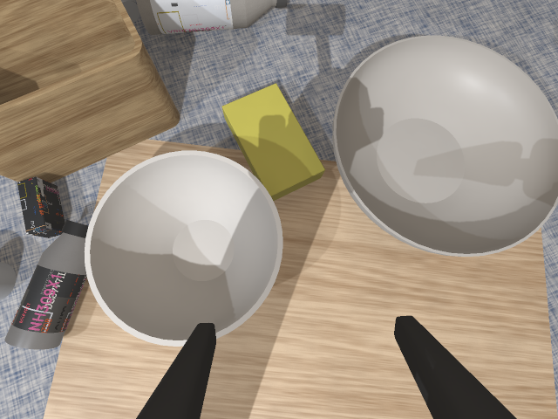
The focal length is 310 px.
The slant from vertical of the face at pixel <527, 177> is 44 deg.
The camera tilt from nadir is 13 deg.
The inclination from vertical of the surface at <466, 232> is 53 deg.
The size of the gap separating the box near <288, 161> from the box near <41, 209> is 209 mm.
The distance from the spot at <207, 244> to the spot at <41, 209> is 171 mm.
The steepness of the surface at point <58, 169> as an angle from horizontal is 90 deg.
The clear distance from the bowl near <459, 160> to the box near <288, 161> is 17 mm.
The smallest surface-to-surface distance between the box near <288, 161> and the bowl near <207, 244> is 23 mm.
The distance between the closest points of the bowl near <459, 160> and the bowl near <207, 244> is 78 mm.
